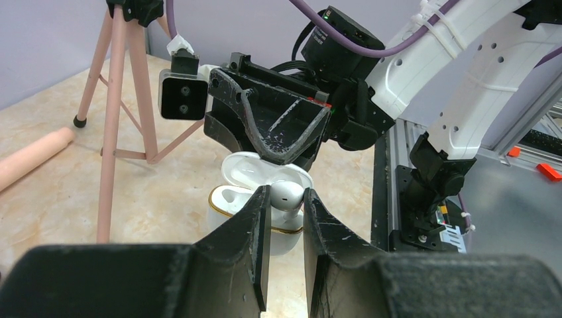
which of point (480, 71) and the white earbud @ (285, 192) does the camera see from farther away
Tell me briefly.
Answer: Point (480, 71), it's more distant.
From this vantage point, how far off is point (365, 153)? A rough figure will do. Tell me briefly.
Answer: I'd say 25 inches.
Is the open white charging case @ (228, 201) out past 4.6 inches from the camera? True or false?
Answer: true
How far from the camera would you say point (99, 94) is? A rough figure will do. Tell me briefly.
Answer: Around 24 inches.
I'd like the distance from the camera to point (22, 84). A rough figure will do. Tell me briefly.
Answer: Somewhere near 22 inches.
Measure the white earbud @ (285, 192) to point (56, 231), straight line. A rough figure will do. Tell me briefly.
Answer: roughly 16 inches
